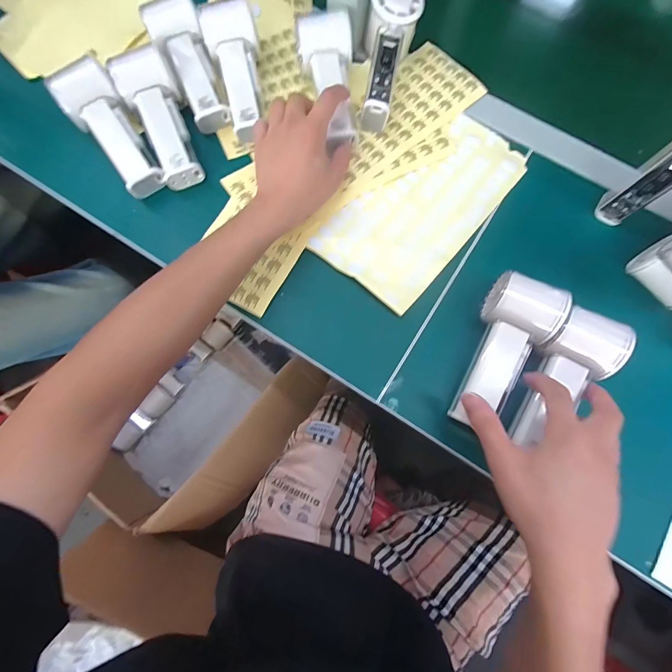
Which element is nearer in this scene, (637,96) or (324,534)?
(324,534)

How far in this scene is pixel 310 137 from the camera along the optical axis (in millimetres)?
324

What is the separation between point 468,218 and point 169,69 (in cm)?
37.1

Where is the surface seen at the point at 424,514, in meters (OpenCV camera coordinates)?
(0.143, 0.286, 0.543)

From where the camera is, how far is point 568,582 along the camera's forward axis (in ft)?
0.71

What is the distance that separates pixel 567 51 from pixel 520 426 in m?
0.90

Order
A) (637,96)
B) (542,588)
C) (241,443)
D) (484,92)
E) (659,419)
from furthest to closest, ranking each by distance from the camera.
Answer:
1. (637,96)
2. (241,443)
3. (484,92)
4. (659,419)
5. (542,588)

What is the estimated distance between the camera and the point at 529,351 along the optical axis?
312 millimetres

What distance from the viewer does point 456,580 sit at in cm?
45.9

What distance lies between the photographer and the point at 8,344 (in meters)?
0.59

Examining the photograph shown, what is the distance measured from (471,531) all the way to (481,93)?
58.8 centimetres

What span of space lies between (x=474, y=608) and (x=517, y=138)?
1.939 ft

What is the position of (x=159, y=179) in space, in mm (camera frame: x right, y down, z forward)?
(-194, -172, 372)

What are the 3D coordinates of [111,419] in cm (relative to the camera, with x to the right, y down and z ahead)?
(-15.8, 5.9, 23.8)

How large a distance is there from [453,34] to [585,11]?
25.3 cm

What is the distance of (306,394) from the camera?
66.5 cm

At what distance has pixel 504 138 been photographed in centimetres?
39.9

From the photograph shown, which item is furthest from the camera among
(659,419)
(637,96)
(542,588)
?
(637,96)

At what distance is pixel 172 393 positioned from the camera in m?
0.82

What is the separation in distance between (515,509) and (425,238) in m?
0.26

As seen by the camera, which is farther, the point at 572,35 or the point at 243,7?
the point at 572,35

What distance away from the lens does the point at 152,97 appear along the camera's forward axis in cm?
36.6
